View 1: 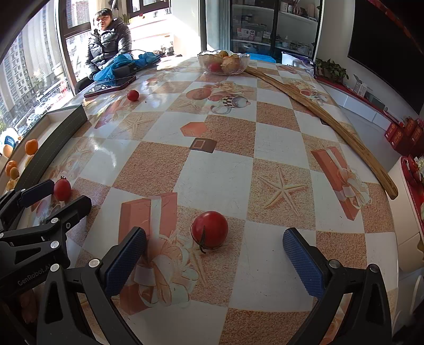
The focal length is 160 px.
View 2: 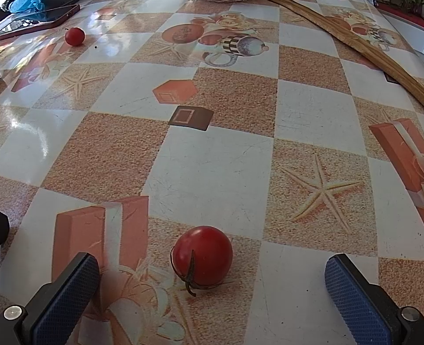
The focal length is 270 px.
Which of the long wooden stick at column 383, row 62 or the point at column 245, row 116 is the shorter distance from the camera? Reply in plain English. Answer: For the long wooden stick at column 383, row 62 versus the point at column 245, row 116, closer to the camera is the point at column 245, row 116.
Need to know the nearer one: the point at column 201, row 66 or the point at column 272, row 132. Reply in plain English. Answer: Of the point at column 201, row 66 and the point at column 272, row 132, the one in front from the camera's view is the point at column 272, row 132.
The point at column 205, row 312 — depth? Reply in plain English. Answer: The estimated depth of the point at column 205, row 312 from the camera is 9.9 centimetres.
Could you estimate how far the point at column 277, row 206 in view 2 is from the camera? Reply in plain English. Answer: From where the picture was taken, the point at column 277, row 206 in view 2 is about 13.0 centimetres away.
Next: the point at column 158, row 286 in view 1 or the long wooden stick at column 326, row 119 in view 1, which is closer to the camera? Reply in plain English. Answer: Of the point at column 158, row 286 in view 1 and the long wooden stick at column 326, row 119 in view 1, the lower depth value goes to the point at column 158, row 286 in view 1.
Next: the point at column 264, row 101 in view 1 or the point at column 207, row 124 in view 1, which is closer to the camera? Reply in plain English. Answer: Of the point at column 264, row 101 in view 1 and the point at column 207, row 124 in view 1, the camera is closer to the point at column 207, row 124 in view 1.
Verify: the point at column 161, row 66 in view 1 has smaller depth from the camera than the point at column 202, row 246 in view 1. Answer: no
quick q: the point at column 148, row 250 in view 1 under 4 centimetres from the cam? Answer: no
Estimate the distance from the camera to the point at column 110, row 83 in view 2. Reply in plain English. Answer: From where the picture was taken, the point at column 110, row 83 in view 2 is about 19.3 centimetres away.
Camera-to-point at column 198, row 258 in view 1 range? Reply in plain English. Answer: The point at column 198, row 258 in view 1 lies at roughly 10.2 centimetres from the camera.
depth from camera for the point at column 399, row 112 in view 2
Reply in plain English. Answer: Looking through the camera, the point at column 399, row 112 in view 2 is about 17.8 centimetres away.
